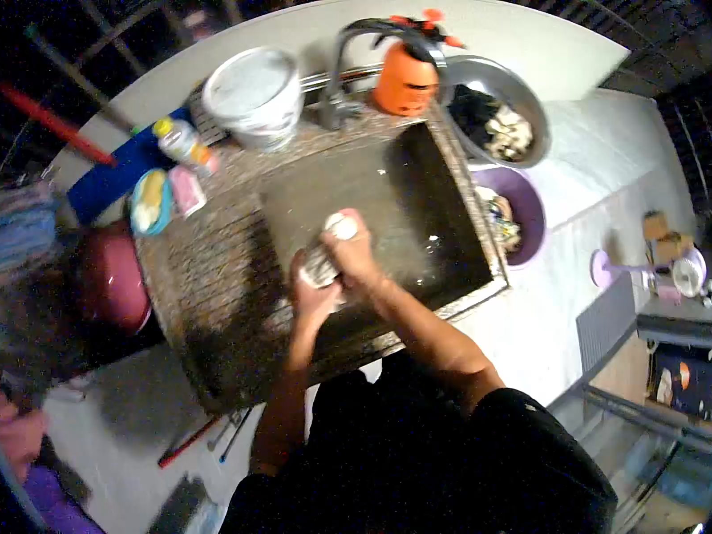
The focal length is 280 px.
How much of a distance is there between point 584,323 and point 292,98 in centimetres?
224.9

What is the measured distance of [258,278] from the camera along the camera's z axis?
618 millimetres

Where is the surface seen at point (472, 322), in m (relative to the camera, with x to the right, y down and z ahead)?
(0.649, 0.313, 1.412)

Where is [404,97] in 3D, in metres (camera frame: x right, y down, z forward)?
(0.097, -0.355, 0.489)

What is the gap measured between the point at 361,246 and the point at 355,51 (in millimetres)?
555

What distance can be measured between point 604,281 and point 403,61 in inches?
86.66

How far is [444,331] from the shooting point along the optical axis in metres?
0.37

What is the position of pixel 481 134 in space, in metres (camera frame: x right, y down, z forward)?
(0.379, -0.409, 0.707)

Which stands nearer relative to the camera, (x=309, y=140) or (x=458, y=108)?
(x=309, y=140)

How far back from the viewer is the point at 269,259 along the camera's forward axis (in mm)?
626

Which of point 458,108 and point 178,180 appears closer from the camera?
point 178,180

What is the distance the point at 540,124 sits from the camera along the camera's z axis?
694 mm

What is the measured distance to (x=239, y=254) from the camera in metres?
0.62

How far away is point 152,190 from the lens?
1.596ft

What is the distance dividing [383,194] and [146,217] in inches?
24.64

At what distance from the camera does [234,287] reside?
608 millimetres

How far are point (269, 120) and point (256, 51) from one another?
0.519 feet

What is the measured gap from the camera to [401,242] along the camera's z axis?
0.76 metres

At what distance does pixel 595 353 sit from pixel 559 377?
485mm

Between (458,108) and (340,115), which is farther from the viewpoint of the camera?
(458,108)

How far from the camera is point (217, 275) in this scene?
60.9cm
